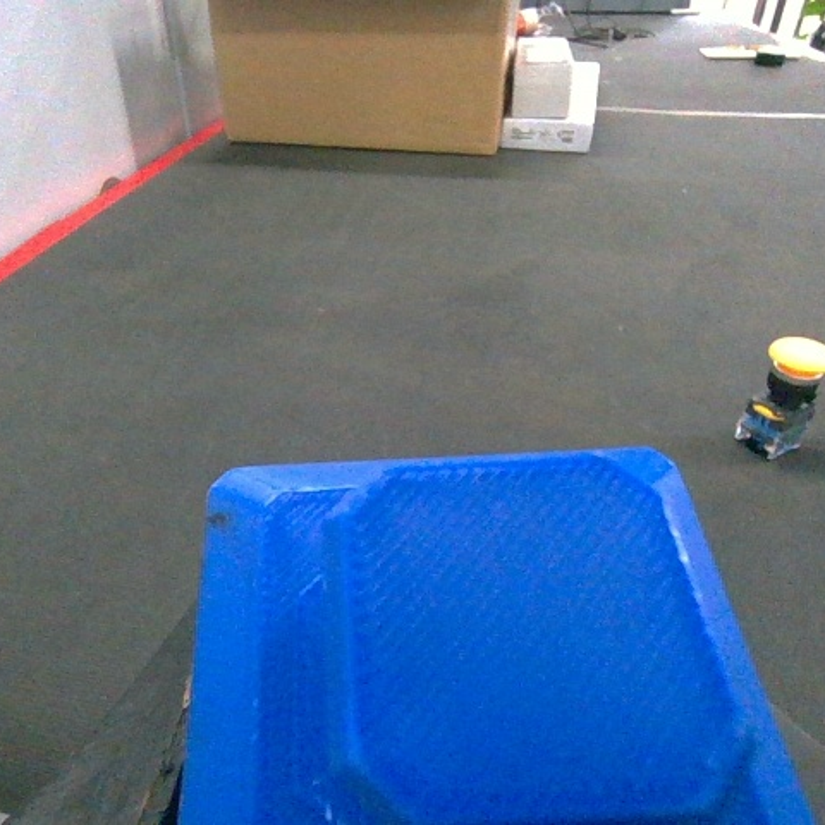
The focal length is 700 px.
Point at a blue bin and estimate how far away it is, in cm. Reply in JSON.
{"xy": [494, 636], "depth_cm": 6.2}
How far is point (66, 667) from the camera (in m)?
0.37
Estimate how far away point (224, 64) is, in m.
1.11
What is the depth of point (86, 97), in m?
0.96
